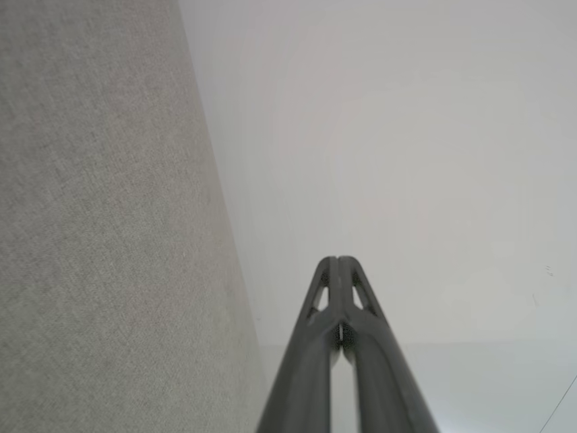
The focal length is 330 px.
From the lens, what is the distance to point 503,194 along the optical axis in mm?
511

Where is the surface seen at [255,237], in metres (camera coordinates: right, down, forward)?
(-0.059, 0.040, 0.637)

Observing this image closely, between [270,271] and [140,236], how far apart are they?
1.443 feet

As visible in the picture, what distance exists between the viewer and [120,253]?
0.22 m

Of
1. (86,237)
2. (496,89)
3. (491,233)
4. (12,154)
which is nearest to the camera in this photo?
(12,154)

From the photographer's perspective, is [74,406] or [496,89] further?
[496,89]

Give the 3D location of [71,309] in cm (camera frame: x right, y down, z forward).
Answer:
(-11.2, 4.9, 18.5)

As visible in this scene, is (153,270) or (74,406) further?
(153,270)

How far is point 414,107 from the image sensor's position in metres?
0.49

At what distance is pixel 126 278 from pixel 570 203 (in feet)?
2.11

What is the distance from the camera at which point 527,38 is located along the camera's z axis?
1.354 ft

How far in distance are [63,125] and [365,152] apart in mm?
422

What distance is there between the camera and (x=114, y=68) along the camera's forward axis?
229mm

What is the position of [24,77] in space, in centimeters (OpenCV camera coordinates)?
(-11.9, -6.3, 16.8)

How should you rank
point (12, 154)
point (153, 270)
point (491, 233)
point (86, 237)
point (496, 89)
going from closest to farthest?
1. point (12, 154)
2. point (86, 237)
3. point (153, 270)
4. point (496, 89)
5. point (491, 233)

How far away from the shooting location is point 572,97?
0.43m

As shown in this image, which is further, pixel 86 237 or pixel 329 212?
pixel 329 212

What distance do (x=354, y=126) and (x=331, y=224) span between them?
17.8cm

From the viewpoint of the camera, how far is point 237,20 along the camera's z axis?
0.49 meters

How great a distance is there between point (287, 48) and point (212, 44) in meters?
0.11

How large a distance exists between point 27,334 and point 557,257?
2.379 ft

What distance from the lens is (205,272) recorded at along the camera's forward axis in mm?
342

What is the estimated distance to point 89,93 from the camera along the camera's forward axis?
0.677ft
